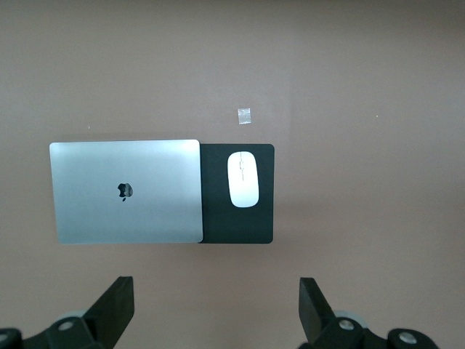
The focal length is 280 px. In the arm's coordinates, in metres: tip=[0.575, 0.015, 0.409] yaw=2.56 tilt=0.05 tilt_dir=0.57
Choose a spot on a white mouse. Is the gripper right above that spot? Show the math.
White mouse: pixel (243, 178)
Spot straight below the gripper: (234, 181)
Gap right in the image ≈ 0.018 m
Gap up in the image ≈ 0.005 m
Image right, in the arm's axes = (cos(yaw), sin(yaw)) = (cos(2.56), sin(2.56)) = (-0.836, 0.549)
Image up, in the arm's axes = (-sin(yaw), cos(yaw)) = (-0.549, -0.836)
Move = gap right * image right + gap up * image up = 0.018 * (-0.836, 0.549) + 0.005 * (-0.549, -0.836) = (-0.018, 0.006) m
New position = tip + move = (0.575, 0.015) + (-0.018, 0.006) = (0.557, 0.021) m
Distance to move = sqrt((-0.018)^2 + 0.006^2) = 0.019 m
Lined up (within 0.02 m)? 0.019 < 0.02, so yes
